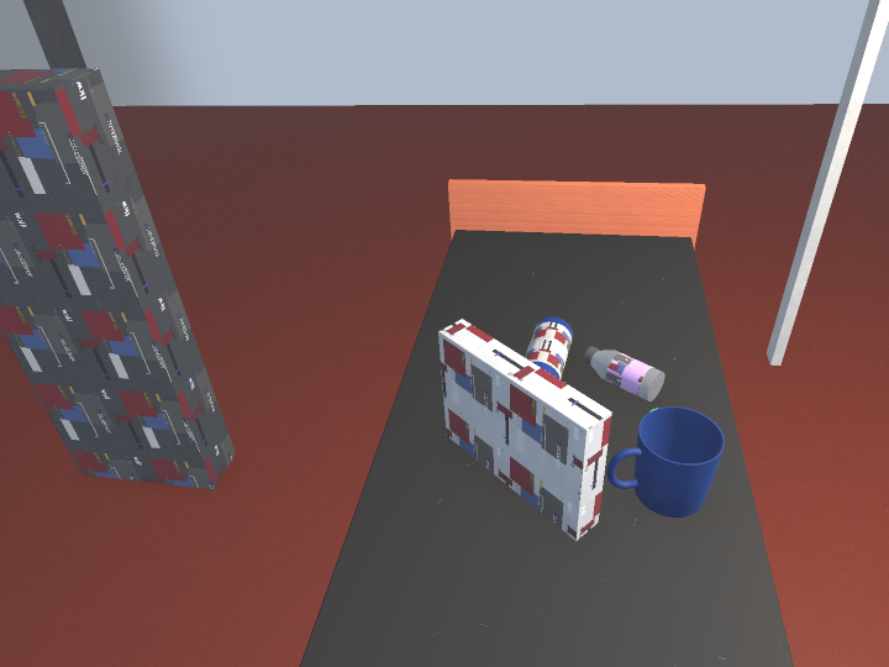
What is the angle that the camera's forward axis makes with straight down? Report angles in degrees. 54
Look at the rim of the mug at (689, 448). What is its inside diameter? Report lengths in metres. 0.09
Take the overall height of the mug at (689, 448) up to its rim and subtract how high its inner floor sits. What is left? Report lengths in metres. 0.10
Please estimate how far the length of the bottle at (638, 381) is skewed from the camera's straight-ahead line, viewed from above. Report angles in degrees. 43
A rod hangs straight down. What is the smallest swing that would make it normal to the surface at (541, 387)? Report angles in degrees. 0
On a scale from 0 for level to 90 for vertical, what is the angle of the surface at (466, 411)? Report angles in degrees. 90
